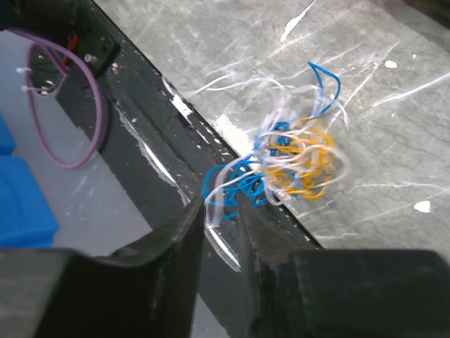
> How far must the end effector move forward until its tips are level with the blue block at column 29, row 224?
Still 7.2 centimetres.
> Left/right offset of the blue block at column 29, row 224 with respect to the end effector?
I'd say 23.3 centimetres to the left.
